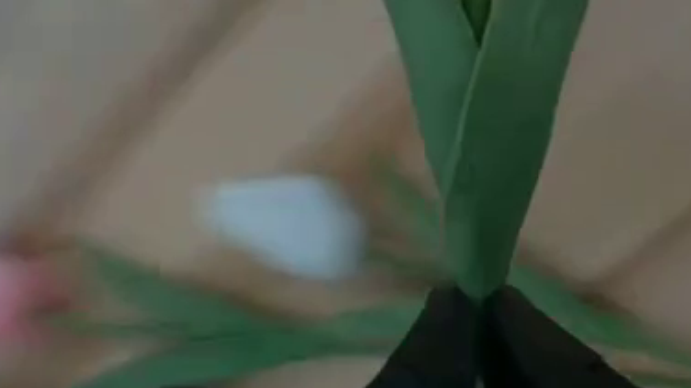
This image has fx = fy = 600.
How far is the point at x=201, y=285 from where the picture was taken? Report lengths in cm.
roughly 24.0 centimeters
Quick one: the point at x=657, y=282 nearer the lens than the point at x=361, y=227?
yes
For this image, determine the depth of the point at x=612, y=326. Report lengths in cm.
roughly 18.1 centimeters
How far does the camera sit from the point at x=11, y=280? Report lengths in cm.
roughly 27.7 centimeters
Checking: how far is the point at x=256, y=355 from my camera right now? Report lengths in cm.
roughly 23.6 centimeters
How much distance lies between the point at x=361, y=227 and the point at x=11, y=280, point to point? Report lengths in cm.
roughly 16.5 centimeters
